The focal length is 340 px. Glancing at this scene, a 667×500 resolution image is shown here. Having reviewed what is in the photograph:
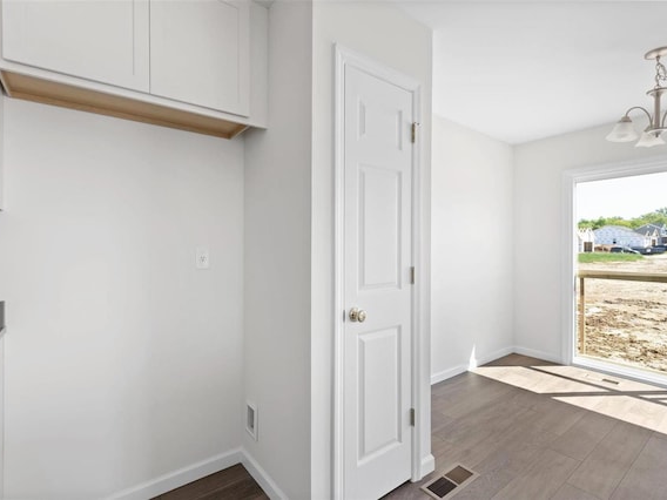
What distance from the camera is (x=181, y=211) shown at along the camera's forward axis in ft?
6.23

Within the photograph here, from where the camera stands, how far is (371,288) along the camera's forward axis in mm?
1731

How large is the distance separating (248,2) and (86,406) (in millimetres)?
2168

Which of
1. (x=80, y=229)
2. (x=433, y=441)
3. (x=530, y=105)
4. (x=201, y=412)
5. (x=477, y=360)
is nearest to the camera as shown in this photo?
(x=80, y=229)

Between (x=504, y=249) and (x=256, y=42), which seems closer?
(x=256, y=42)

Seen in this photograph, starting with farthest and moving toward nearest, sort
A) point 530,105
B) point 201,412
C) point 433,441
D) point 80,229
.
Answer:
point 530,105
point 433,441
point 201,412
point 80,229

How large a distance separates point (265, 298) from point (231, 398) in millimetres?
703

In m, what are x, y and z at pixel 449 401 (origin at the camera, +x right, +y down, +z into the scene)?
(1.00, 1.32, 2.93)

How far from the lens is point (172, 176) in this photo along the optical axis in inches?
73.8

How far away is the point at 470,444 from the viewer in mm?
2302

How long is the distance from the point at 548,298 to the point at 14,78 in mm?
4697

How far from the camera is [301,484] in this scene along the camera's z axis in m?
1.58

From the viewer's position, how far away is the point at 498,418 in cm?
264

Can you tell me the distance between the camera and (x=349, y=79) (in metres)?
1.63

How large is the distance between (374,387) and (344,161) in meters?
1.15

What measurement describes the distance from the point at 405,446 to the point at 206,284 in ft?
4.76

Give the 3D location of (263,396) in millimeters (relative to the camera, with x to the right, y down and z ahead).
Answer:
(-384, 807, 1883)

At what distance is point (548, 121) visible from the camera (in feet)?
11.2

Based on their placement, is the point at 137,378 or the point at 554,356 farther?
the point at 554,356

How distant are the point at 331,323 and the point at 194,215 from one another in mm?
1008

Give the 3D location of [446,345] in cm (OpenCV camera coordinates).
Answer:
(116, 97, 343)

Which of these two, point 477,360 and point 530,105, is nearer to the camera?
point 530,105

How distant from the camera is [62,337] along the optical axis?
5.24ft
